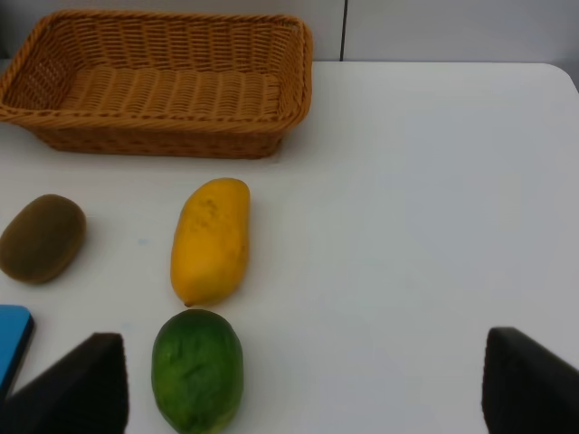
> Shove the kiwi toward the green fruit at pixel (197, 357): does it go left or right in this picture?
Right
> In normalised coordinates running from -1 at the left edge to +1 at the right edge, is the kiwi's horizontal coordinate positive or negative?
Negative
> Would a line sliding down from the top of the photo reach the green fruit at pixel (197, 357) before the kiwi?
No
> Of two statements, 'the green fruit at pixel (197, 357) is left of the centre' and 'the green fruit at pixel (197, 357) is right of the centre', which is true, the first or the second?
The first
